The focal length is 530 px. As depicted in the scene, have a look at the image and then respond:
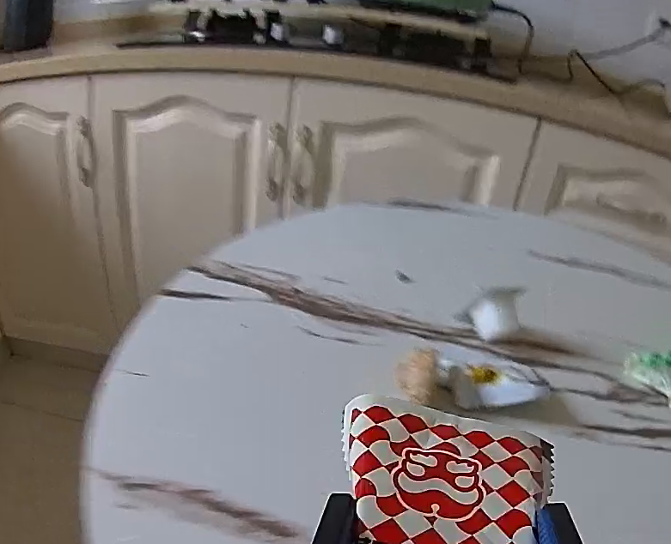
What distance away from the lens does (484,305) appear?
1.199 feet

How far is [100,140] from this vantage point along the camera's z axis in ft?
3.52

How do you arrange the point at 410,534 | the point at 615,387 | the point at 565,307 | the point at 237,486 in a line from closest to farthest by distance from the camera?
the point at 410,534, the point at 237,486, the point at 615,387, the point at 565,307

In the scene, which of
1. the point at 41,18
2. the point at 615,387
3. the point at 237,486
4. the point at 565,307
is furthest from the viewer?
the point at 41,18

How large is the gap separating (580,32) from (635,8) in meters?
0.18

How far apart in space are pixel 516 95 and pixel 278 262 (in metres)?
0.68

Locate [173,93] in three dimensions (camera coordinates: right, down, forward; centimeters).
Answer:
(-31.9, -35.2, 100.8)

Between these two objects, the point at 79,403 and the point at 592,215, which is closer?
the point at 592,215

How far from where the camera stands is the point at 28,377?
1343 millimetres

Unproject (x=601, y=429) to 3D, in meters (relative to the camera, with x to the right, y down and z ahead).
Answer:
(0.148, 0.085, 0.275)

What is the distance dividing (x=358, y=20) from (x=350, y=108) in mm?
213

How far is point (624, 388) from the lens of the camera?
311 millimetres

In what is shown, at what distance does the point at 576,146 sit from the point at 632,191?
143 mm

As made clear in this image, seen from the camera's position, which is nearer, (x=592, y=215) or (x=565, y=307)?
(x=565, y=307)

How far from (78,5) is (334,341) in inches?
67.89

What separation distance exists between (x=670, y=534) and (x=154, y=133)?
1.07 meters

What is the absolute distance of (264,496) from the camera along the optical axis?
0.724 ft

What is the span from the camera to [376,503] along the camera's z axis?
0.366 feet

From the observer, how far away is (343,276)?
393 mm

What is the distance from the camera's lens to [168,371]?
0.936ft

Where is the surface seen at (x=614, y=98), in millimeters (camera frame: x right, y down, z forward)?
(676, -475, 1243)

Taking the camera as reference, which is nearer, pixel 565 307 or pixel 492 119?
pixel 565 307

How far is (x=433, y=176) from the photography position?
3.274 ft
